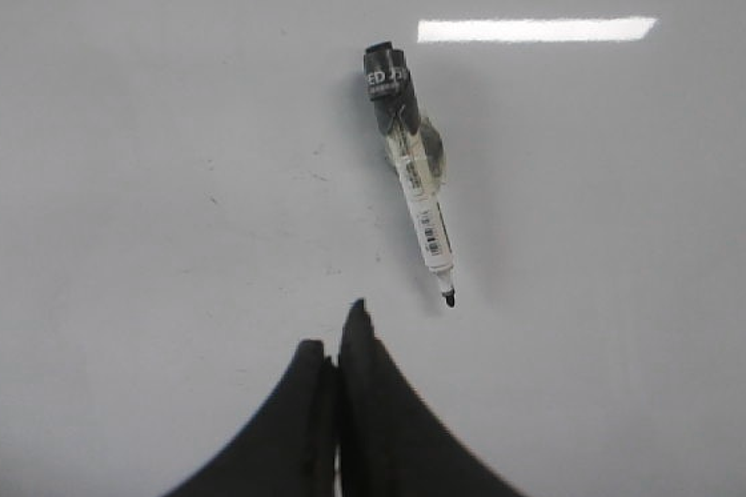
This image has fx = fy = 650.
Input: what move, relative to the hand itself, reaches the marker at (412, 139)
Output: The arm brings its fingertips to the marker at (412, 139) by translating the gripper 1.4 inches right, 0.3 inches up and 8.0 inches forward.
